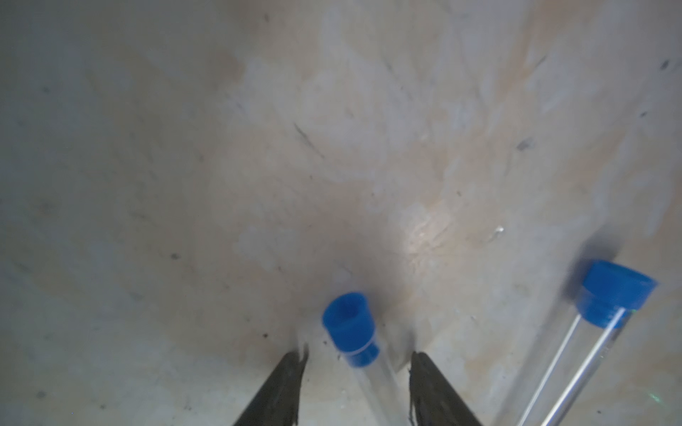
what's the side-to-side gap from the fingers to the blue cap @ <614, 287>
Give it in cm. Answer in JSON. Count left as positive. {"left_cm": -9.0}
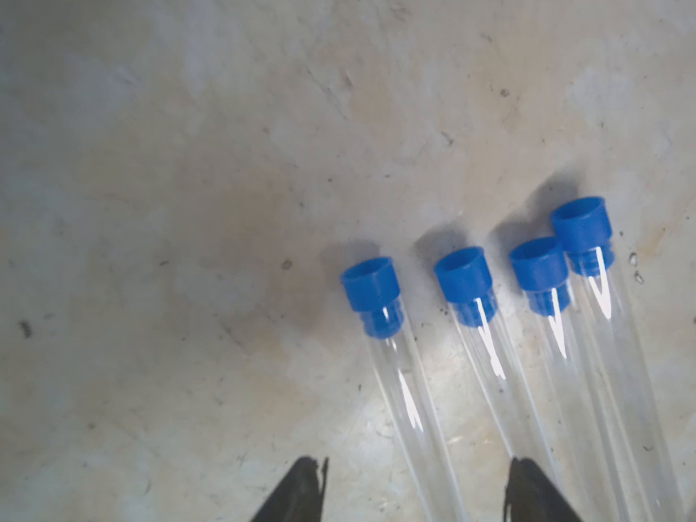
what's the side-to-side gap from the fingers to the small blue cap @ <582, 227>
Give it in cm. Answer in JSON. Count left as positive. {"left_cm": -5.1}
